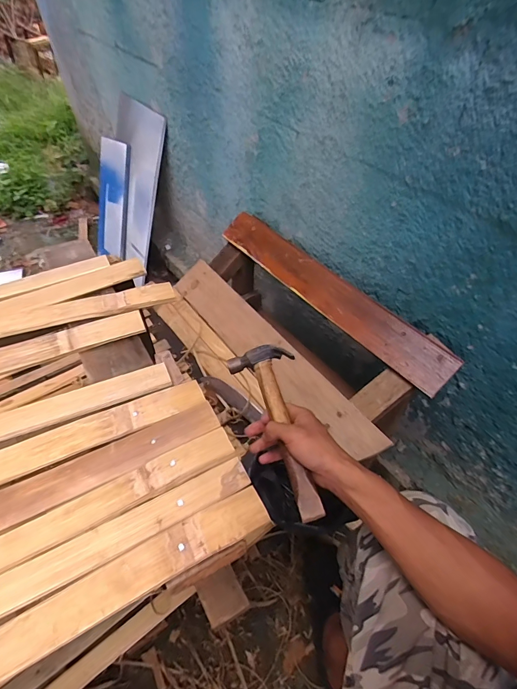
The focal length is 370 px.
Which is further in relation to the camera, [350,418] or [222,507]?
[350,418]

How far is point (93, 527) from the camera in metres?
0.262

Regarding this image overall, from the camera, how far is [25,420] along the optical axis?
1.054 feet

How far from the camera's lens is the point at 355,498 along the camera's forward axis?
41.7 centimetres

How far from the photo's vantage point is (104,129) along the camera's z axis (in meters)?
1.592

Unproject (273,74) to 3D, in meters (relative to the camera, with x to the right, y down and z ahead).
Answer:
(0.031, -0.526, 0.725)

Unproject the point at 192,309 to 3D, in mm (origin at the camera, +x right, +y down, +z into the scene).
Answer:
(-161, -85, 911)

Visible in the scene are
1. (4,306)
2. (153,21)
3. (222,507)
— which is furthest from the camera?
(153,21)

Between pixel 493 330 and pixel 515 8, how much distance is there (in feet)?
1.425

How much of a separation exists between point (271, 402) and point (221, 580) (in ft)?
0.900

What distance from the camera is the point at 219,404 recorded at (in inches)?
30.24

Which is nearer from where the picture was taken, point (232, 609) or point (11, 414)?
point (11, 414)

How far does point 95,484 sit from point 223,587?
34.9 cm

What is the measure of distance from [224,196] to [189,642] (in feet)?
3.685

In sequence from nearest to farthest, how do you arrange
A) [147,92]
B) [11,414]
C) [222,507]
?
[222,507]
[11,414]
[147,92]

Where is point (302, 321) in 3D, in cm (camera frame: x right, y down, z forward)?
(13.4, -6.6, 109.0)

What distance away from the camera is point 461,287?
63.0 centimetres

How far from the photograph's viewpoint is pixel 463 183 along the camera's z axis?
0.531 meters

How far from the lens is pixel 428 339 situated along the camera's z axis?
0.678m

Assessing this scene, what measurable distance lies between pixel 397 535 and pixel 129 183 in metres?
1.405

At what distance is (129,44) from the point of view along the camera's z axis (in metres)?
1.109

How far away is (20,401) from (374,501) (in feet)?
2.372

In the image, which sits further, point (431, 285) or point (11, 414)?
point (431, 285)
